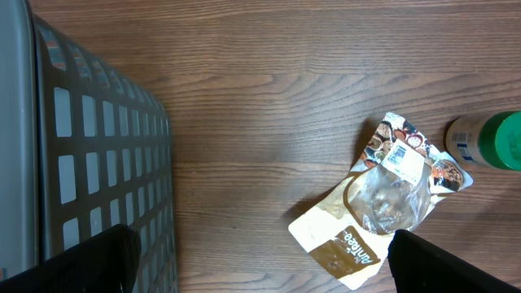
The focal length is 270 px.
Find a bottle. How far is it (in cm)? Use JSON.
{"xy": [483, 134], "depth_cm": 29.2}
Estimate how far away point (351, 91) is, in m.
0.365
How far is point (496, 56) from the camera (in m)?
0.355
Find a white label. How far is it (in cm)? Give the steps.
Position in the image: (404, 162)
Edges: (389, 151), (422, 173)
Size in pixels = sqrt((422 - 389)^2 + (173 - 151)^2) = 40 px
Actual size ≈ 4.9 cm
Depth = focal length * actual size / size in pixels = 270 * 4.9 / 40 = 33.1 cm
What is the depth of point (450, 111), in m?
0.360
